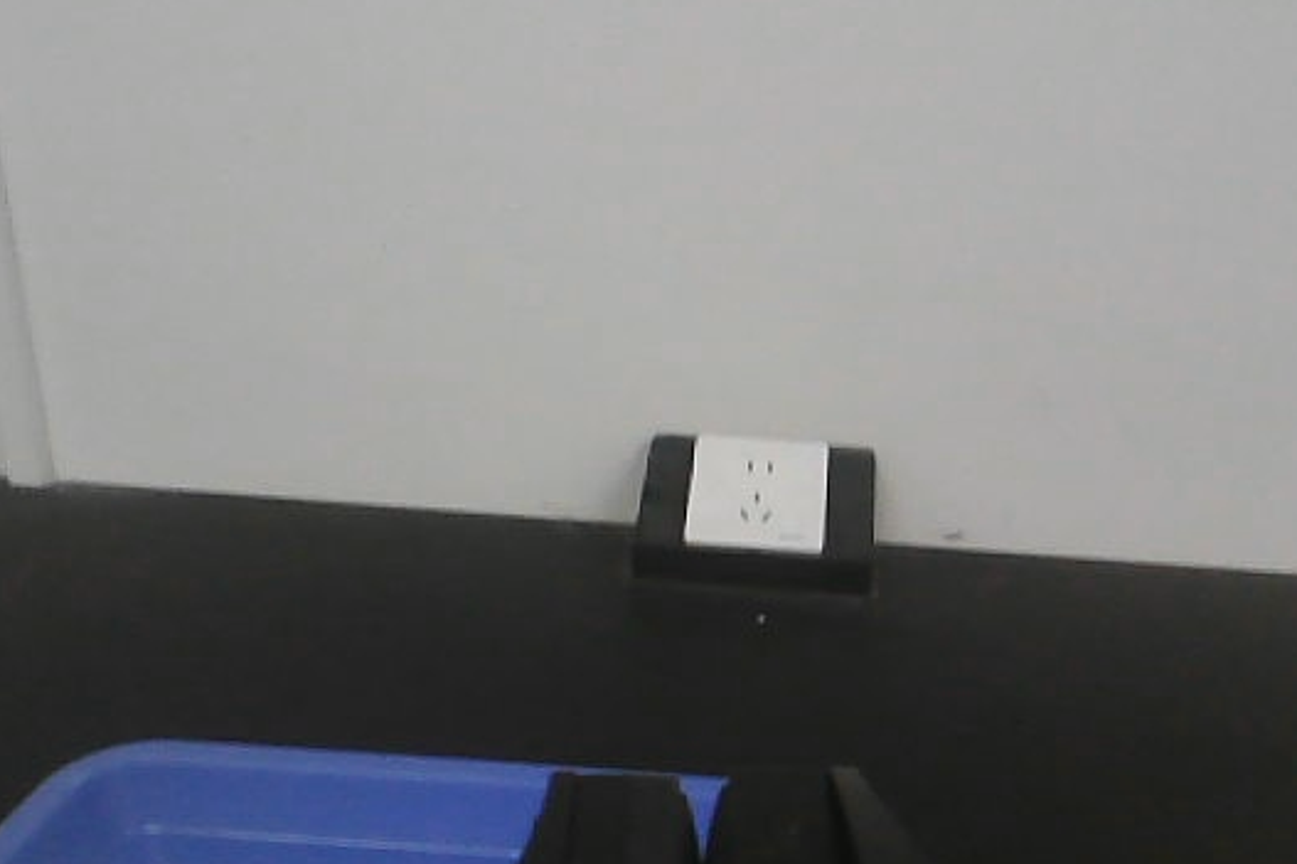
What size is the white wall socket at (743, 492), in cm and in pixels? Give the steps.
Real span ≈ 8.6 cm
Opposite edges: (690, 489), (825, 499)
Span in pixels = √((825 - 690)² + (499 - 489)²) = 135 px
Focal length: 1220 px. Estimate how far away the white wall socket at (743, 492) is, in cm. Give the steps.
Depth = focal length · real span / span in pixels = 1220 · 8.6 / 135 = 77.7 cm
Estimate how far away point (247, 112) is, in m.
0.762
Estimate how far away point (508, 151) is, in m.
0.756
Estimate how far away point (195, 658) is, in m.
0.637
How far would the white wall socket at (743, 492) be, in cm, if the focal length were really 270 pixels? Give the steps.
Depth = focal length · real span / span in pixels = 270 · 8.6 / 135 = 17.2 cm
